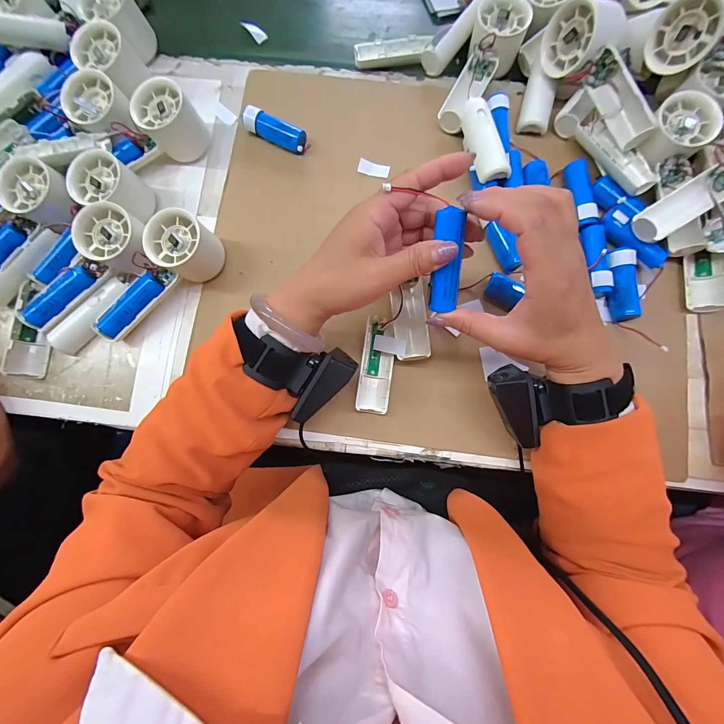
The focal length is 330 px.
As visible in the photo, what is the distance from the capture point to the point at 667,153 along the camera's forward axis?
0.32m

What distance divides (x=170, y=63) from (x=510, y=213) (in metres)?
0.47

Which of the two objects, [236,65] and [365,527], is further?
[236,65]

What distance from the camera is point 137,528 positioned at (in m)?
0.23

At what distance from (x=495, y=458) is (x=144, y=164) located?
1.600ft

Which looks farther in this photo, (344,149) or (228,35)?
(228,35)

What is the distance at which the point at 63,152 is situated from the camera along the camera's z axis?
13.73 inches

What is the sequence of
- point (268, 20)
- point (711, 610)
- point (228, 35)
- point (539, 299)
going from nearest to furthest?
point (539, 299) < point (711, 610) < point (268, 20) < point (228, 35)

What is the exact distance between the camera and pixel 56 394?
0.34 metres

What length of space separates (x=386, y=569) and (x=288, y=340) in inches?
7.31

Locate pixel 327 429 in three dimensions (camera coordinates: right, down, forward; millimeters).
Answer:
(-35, 69, 334)

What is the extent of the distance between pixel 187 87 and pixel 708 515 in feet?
2.77

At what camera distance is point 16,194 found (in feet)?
1.08

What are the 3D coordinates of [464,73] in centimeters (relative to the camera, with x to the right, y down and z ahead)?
(11.7, -33.1, 37.9)

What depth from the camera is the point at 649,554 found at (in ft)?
0.85

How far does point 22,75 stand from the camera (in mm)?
373

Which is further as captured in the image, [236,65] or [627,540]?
[236,65]

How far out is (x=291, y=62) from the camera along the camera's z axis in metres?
0.41

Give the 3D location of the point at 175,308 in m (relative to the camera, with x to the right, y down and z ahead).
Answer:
(-0.201, -0.058, 0.357)

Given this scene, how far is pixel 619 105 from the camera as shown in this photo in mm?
338

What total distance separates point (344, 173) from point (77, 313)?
1.041ft

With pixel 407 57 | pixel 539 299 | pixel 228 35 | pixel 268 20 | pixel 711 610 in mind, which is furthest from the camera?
pixel 228 35

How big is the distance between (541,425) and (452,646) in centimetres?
17.2
